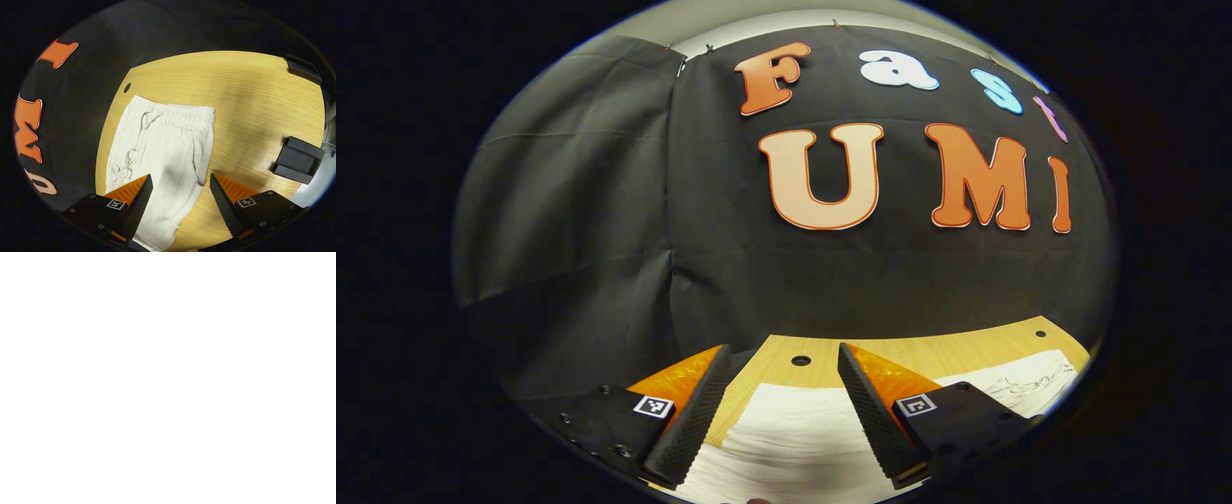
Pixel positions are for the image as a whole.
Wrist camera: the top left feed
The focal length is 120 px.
Can you tell if the elastic waist seen at (177, 113) is more than 400 millimetres away from the camera? Format: JSON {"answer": false}
How far would I have to move to get from the wooden table seen at (250, 104) to the spot at (96, 113) in a straight line, in millimetres? Format: JSON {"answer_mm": 650}
which is nearer, the spot at (132, 112) or the wooden table seen at (250, 104)
Format: JSON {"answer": "wooden table seen at (250, 104)"}
What's the straight distance from the spot at (259, 145) over to the elastic waist seen at (177, 113), in millimetres? Format: JSON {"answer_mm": 161}
What is the distance between the spot at (253, 134) and the spot at (205, 161), measured point to point, in millimetres? Format: JSON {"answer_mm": 88}
